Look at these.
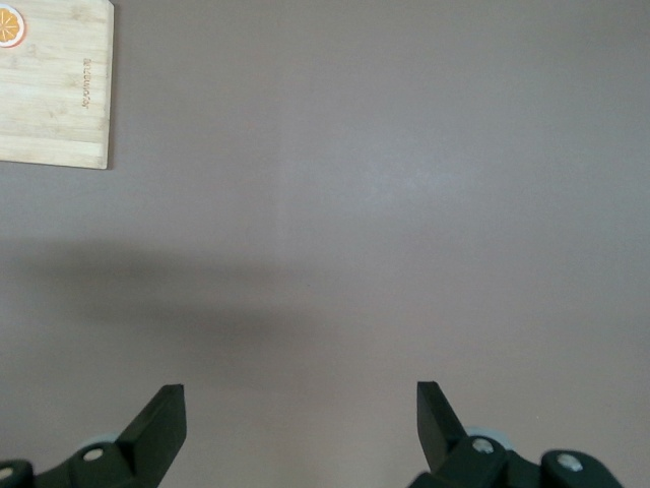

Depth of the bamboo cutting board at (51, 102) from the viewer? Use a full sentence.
From the viewpoint of this photo, the bamboo cutting board at (51, 102) is 57.3 centimetres away.
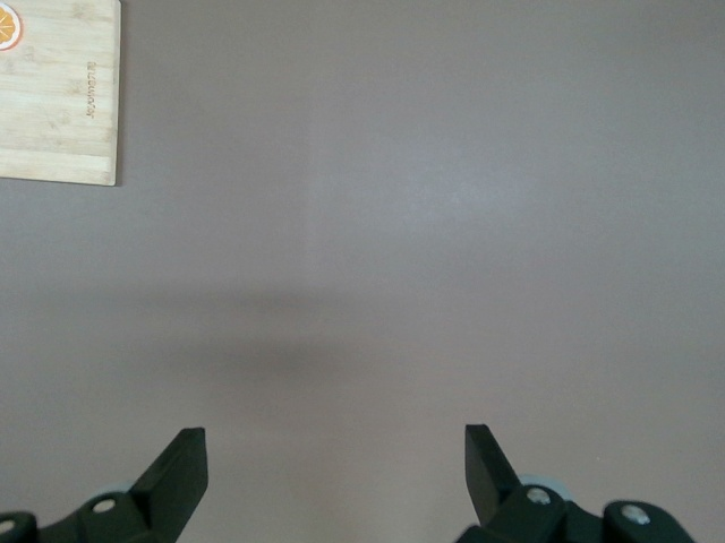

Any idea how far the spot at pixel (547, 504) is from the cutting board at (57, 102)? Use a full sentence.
A string stretched from the spot at pixel (547, 504) to the cutting board at (57, 102) would measure 70.5 centimetres.
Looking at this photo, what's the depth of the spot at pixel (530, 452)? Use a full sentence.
Looking through the camera, the spot at pixel (530, 452) is about 62.7 centimetres away.
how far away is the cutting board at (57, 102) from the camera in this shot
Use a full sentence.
The cutting board at (57, 102) is at a depth of 57.0 centimetres.
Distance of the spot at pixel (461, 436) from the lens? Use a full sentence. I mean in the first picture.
Looking through the camera, the spot at pixel (461, 436) is about 11.2 centimetres away.
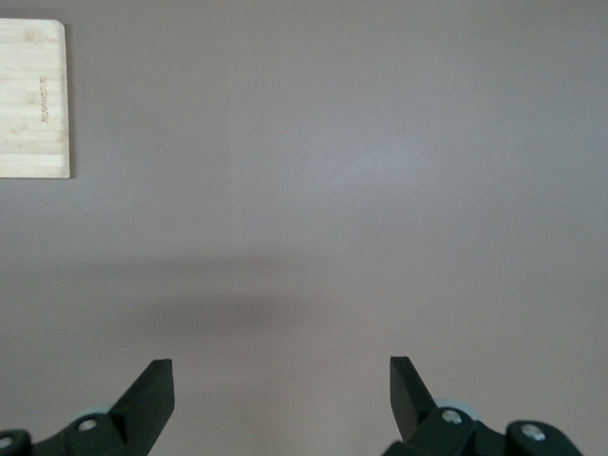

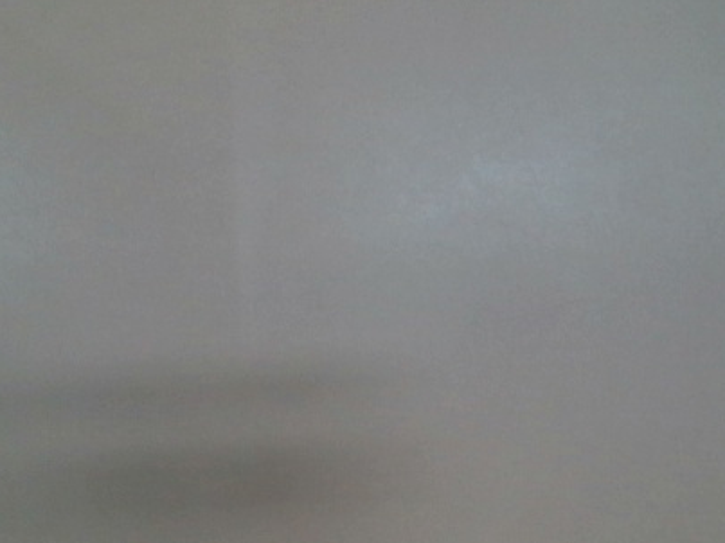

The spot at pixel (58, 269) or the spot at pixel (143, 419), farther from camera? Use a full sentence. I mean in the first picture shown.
Between the spot at pixel (58, 269) and the spot at pixel (143, 419), the more distant from the lens is the spot at pixel (58, 269).
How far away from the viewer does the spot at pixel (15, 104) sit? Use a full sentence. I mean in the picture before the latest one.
Seen from the camera, the spot at pixel (15, 104) lies at a depth of 57.2 centimetres.
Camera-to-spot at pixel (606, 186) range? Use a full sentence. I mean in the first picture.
Looking through the camera, the spot at pixel (606, 186) is about 59.9 centimetres away.
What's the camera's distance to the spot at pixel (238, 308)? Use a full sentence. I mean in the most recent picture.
Relative to the camera, the spot at pixel (238, 308) sits at a depth of 61.1 centimetres.
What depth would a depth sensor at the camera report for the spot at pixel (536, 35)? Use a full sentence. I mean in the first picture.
Relative to the camera, the spot at pixel (536, 35) sits at a depth of 58.1 centimetres.
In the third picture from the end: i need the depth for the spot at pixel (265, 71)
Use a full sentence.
From the lens, the spot at pixel (265, 71) is about 57.9 centimetres away.
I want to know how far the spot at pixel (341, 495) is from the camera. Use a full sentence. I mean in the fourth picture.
Relative to the camera, the spot at pixel (341, 495) sits at a depth of 61.1 centimetres.
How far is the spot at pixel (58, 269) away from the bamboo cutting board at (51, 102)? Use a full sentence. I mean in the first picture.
From the spot at pixel (58, 269) to the bamboo cutting board at (51, 102) it is 25.1 centimetres.
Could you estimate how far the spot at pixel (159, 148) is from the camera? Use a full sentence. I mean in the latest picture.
The depth of the spot at pixel (159, 148) is 61.1 centimetres.
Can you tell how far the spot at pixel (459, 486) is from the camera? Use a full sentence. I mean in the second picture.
The spot at pixel (459, 486) appears at a camera distance of 63.2 centimetres.
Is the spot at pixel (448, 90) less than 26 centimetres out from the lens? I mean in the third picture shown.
no
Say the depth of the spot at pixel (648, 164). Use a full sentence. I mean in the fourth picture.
The spot at pixel (648, 164) appears at a camera distance of 60.6 centimetres.
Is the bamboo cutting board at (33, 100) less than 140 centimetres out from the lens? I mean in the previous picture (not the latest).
yes
